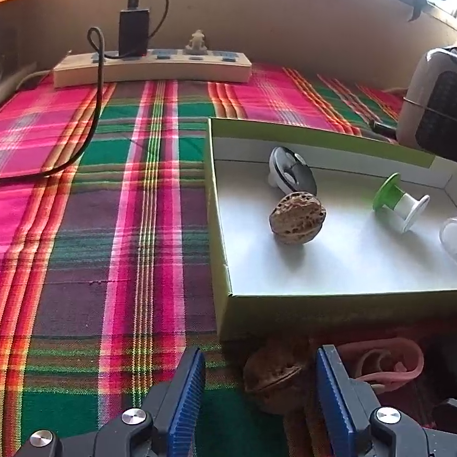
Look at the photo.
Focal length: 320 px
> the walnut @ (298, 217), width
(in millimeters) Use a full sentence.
Side to side, the width of the walnut @ (298, 217) is about 27 mm.
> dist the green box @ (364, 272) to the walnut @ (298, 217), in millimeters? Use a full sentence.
The segment joining the green box @ (364, 272) and the walnut @ (298, 217) has a length of 54 mm.
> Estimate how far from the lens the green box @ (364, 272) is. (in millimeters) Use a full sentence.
The green box @ (364, 272) is at a depth of 184 mm.
